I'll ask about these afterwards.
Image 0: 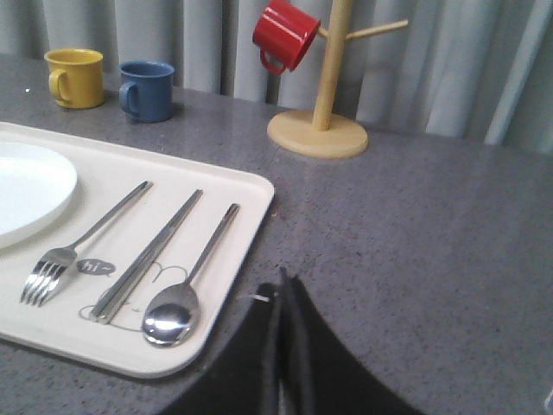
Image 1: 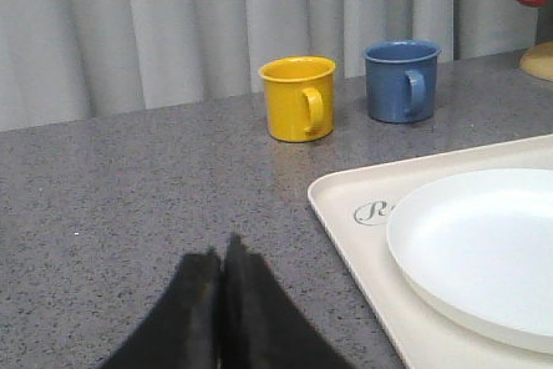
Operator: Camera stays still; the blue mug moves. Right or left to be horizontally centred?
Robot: left
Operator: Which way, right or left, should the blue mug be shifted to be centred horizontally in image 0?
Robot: right
